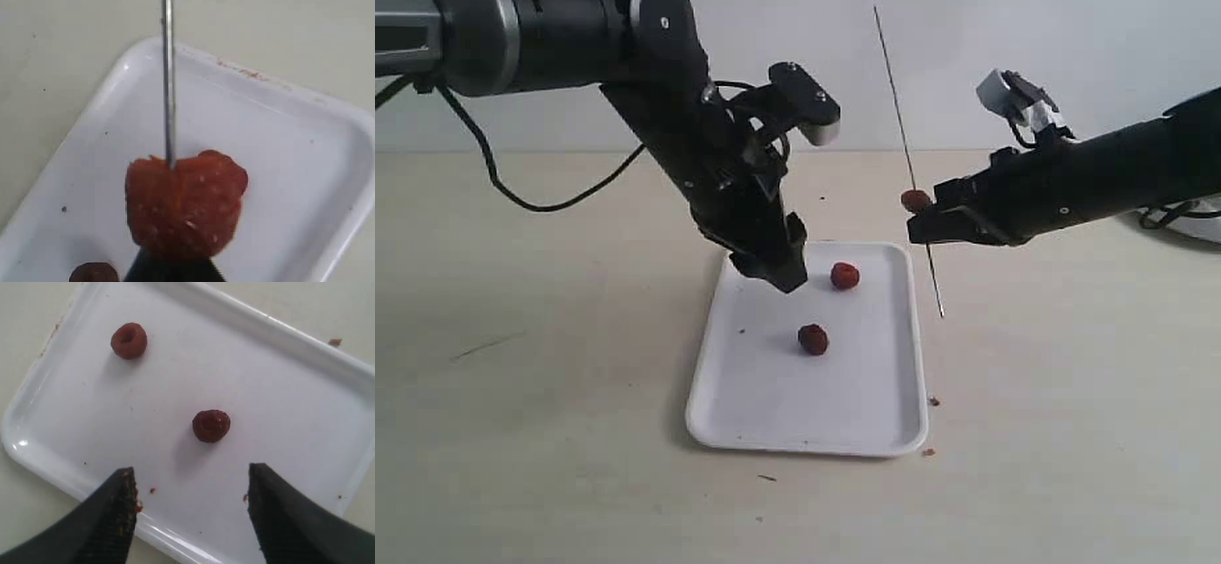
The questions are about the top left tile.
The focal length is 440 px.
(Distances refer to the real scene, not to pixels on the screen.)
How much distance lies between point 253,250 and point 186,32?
0.157 meters

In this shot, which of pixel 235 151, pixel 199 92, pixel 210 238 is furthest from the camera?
pixel 199 92

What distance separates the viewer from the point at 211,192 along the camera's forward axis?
101mm

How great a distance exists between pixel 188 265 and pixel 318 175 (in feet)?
0.429

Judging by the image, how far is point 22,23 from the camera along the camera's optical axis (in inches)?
16.65

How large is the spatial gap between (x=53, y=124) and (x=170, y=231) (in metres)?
0.263

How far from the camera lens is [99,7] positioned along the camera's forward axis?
36.6 centimetres

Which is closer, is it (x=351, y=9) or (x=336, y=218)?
(x=336, y=218)

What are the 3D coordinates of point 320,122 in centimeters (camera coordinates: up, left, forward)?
(0.9, -6.6, 22.3)

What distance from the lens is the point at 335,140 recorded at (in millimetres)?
216

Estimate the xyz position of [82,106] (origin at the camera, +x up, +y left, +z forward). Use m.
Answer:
(0.026, 0.080, 0.328)

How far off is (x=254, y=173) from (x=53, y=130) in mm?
176

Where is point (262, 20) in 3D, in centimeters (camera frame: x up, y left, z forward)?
(7.3, -4.5, 27.1)

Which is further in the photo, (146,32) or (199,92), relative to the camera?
(146,32)

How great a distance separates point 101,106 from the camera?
30.7cm

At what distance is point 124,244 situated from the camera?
253 mm

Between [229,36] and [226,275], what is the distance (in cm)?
14.6

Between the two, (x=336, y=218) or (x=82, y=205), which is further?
(x=82, y=205)

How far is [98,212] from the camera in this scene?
0.900 feet

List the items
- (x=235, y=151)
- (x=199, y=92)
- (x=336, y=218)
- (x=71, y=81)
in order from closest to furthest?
(x=336, y=218) < (x=235, y=151) < (x=199, y=92) < (x=71, y=81)

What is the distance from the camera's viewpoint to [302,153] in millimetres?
221

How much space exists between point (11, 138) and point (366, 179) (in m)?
0.278

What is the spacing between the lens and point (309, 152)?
220 millimetres
